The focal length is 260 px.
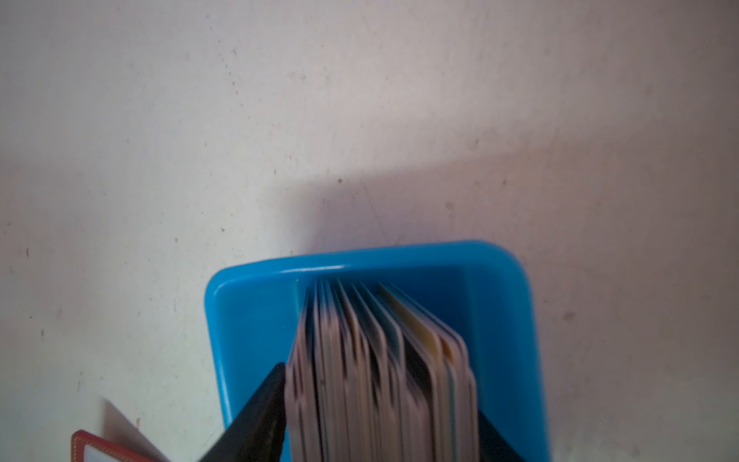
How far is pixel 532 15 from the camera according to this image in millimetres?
84

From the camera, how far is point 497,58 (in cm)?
8.8

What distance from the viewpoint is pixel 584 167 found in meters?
0.081

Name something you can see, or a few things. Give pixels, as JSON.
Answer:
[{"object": "blue tray", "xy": [256, 304]}]

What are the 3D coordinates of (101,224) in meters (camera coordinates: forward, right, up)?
(0.171, -0.167, 0.003)

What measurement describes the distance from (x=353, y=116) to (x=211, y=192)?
0.084 m

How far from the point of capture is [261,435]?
0.068 meters

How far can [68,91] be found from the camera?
0.176 meters

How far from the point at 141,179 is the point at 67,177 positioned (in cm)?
8.2

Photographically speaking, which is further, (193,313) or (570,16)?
(193,313)

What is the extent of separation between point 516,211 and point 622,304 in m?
0.039

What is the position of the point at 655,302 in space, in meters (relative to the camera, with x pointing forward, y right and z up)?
(0.076, 0.089, -0.020)

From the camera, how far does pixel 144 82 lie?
149 mm

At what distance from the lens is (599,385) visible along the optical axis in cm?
8.2

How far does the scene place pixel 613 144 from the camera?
0.079m

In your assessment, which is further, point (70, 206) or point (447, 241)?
point (70, 206)

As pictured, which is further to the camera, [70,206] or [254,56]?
[70,206]
